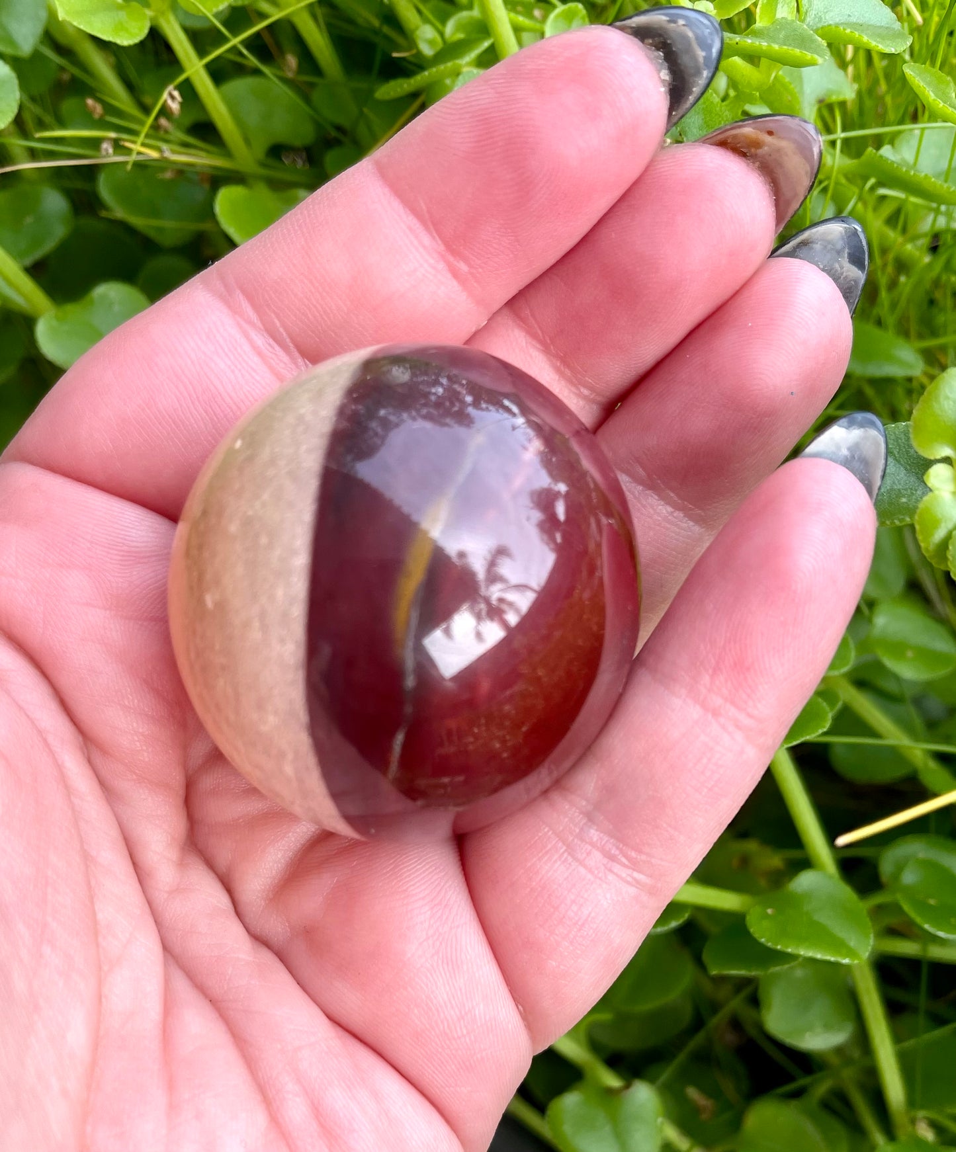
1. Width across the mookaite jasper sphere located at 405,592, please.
4.4 centimetres.
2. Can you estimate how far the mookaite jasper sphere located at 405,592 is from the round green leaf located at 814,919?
6.3 centimetres.
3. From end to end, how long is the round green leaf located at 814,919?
1.3 centimetres.
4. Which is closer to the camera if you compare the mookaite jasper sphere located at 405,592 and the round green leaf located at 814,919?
The mookaite jasper sphere.
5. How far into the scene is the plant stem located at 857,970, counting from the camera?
19.9 centimetres.
